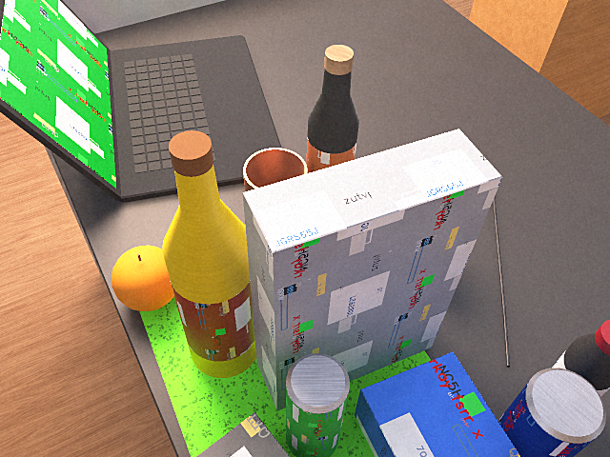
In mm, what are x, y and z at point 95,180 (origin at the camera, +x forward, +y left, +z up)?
(728, 265, 61)

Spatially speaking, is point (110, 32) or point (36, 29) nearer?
point (36, 29)

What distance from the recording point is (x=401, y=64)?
3.241 feet

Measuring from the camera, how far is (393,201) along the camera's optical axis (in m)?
0.413

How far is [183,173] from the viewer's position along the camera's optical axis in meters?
0.409

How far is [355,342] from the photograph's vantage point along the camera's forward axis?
1.793 feet

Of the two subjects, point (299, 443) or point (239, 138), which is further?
point (239, 138)

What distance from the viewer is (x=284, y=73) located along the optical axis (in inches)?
37.87

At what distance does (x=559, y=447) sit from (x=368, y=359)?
192mm

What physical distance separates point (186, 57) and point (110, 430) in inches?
31.76

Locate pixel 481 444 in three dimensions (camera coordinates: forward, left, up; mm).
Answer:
(514, -158, -193)

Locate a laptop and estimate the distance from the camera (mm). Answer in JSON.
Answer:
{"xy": [128, 99], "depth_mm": 889}

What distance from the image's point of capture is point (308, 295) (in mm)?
443

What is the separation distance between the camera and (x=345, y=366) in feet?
1.902

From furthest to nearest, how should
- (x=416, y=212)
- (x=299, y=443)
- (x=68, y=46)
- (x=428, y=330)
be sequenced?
1. (x=68, y=46)
2. (x=428, y=330)
3. (x=299, y=443)
4. (x=416, y=212)

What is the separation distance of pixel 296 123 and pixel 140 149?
0.236m

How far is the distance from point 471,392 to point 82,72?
26.59 inches

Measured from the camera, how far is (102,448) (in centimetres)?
121.8
